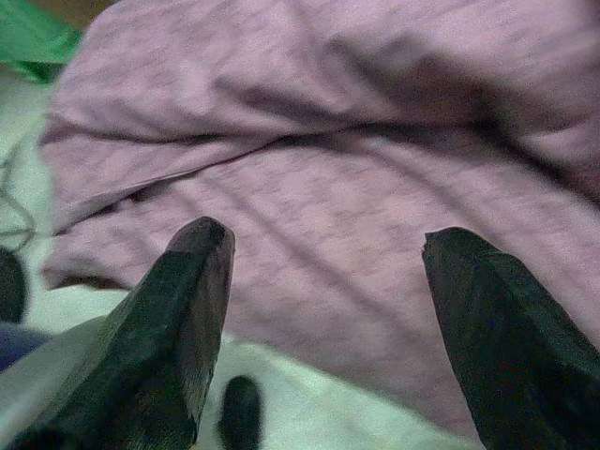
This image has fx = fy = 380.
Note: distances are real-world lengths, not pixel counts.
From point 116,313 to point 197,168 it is 12.6 centimeters.
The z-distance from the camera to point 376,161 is 16.5 centimeters.
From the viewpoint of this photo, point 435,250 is 9.4 centimeters away.
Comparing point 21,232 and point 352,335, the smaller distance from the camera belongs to point 352,335.
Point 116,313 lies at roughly 6.2 centimeters from the camera.
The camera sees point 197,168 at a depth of 17.9 centimeters.
